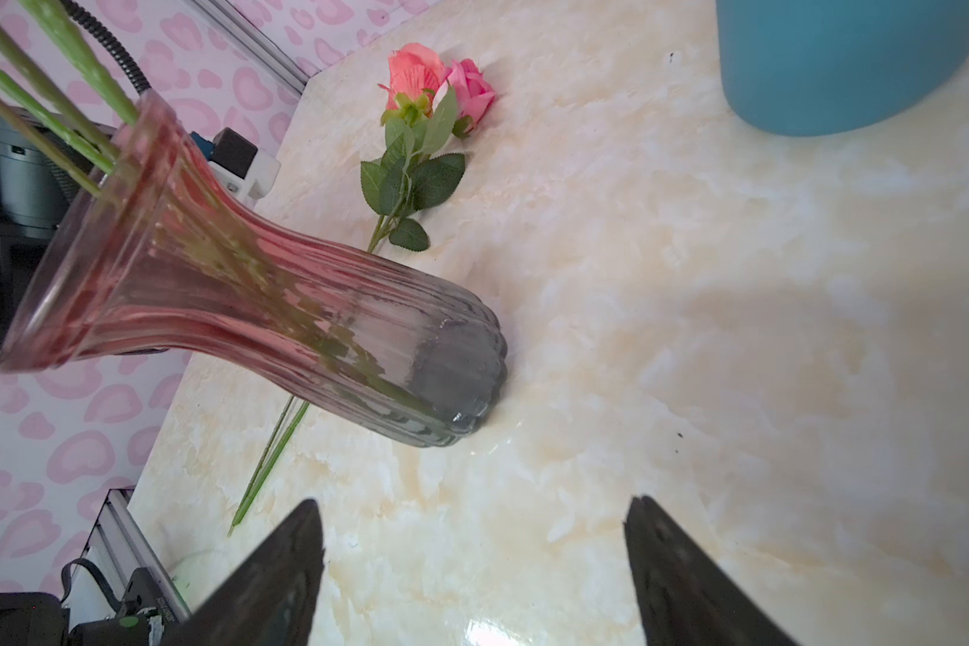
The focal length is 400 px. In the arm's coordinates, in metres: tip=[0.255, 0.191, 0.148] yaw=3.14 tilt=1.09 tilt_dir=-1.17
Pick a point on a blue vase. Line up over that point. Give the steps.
Blue vase: at (850, 22)
Spot straight below the gripper: (637, 518)
Gap right in the picture ≈ 0.131 m
Gap up in the picture ≈ 0.159 m
Picture right, in the arm's axes = (cos(yaw), sin(yaw)) = (cos(3.14), sin(3.14)) = (-1.000, 0.002)
Picture up, in the arm's axes = (-sin(yaw), cos(yaw)) = (-0.002, -1.000)
Move = gap right × picture right + gap up × picture up = 0.131 × (-1.000, 0.002) + 0.159 × (-0.002, -1.000) = (-0.131, -0.159) m
Goal = tip + move = (0.255, 0.191) + (-0.131, -0.159) = (0.124, 0.032) m
Distance to move = √((-0.131)² + (-0.159)²) = 0.206 m
Lined up to begin with (within 0.02 m)? 0.206 ≥ 0.02, so no
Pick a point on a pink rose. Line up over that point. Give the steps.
Pink rose: at (465, 78)
Spot straight below the gripper: (637, 518)
Gap right in the picture ≈ -0.075 m
Gap up in the picture ≈ 0.331 m
Picture right, in the arm's axes = (cos(yaw), sin(yaw)) = (cos(3.14), sin(3.14)) = (-1.000, 0.002)
Picture up, in the arm's axes = (-sin(yaw), cos(yaw)) = (-0.002, -1.000)
Move = gap right × picture right + gap up × picture up = -0.075 × (-1.000, 0.002) + 0.331 × (-0.002, -1.000) = (0.074, -0.331) m
Goal = tip + move = (0.255, 0.191) + (0.074, -0.331) = (0.329, -0.140) m
Distance to move = √(0.074² + (-0.331)²) = 0.339 m
Lined up to begin with (within 0.02 m)? 0.339 ≥ 0.02, so no
